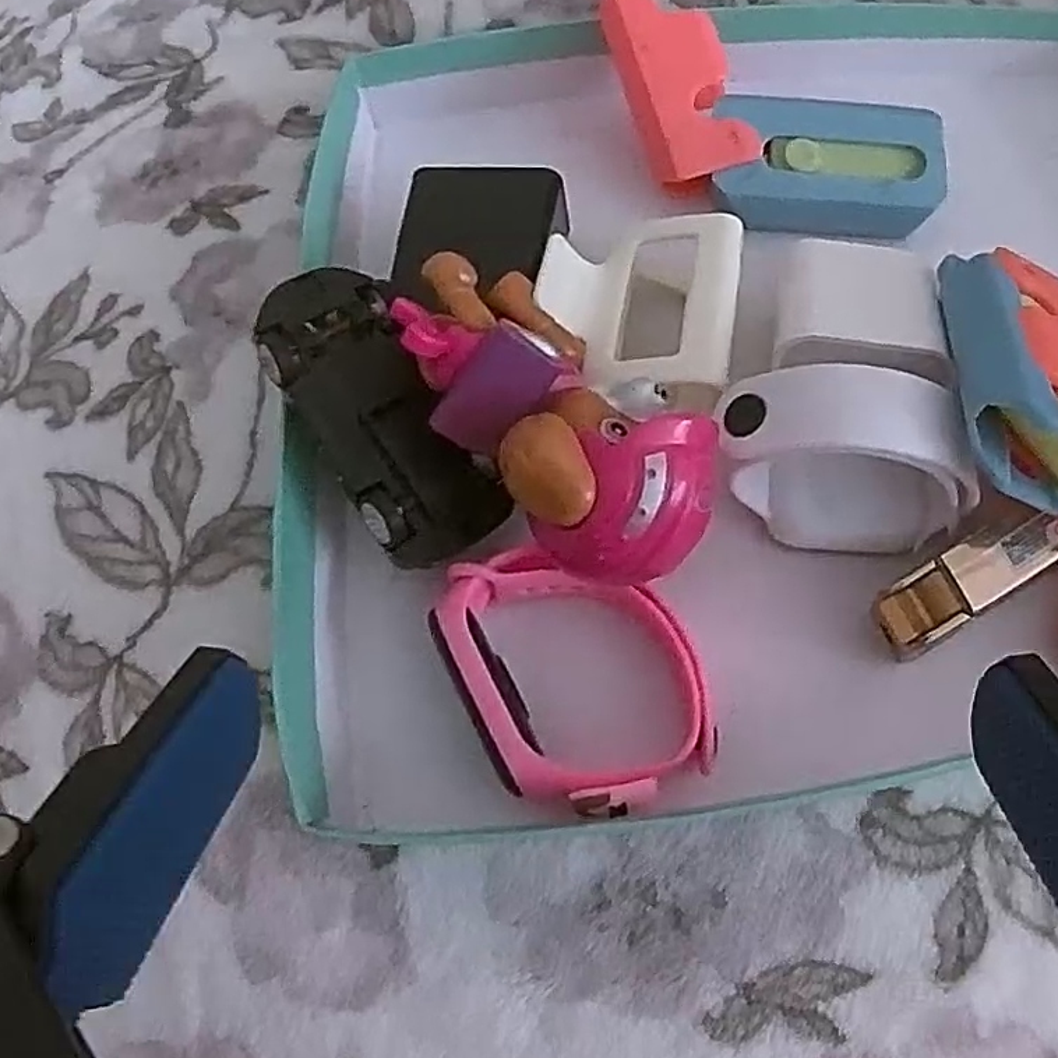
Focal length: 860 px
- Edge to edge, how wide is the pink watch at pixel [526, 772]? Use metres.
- 0.048 meters
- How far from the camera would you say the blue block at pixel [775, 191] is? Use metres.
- 0.232 meters
